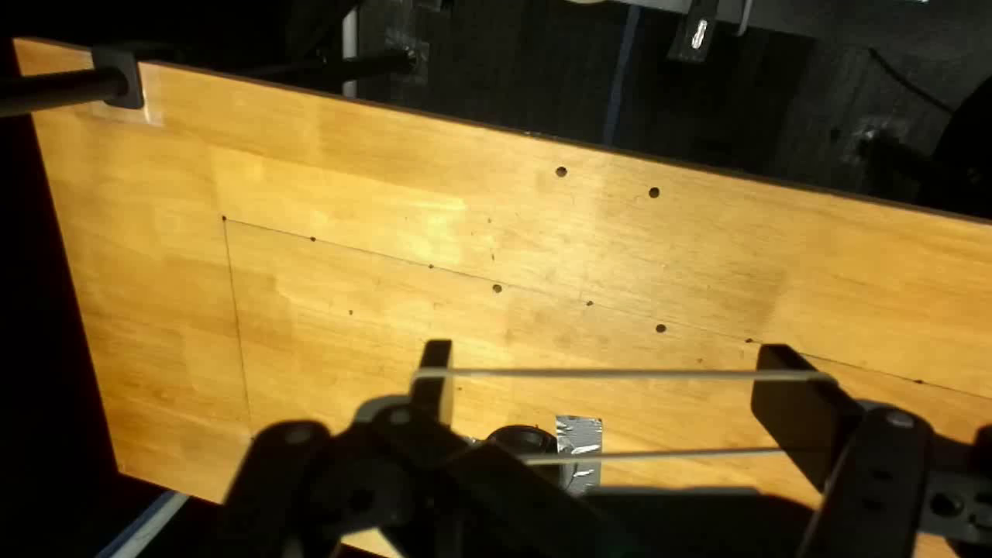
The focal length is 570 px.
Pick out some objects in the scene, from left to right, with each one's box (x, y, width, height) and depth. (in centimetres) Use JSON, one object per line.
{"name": "black clamp", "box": [0, 43, 174, 74], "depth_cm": 54.5}
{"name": "silver duct tape piece", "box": [556, 415, 46, 80], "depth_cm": 61.7}
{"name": "black clamp", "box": [667, 0, 52, 63], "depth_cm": 41.6}

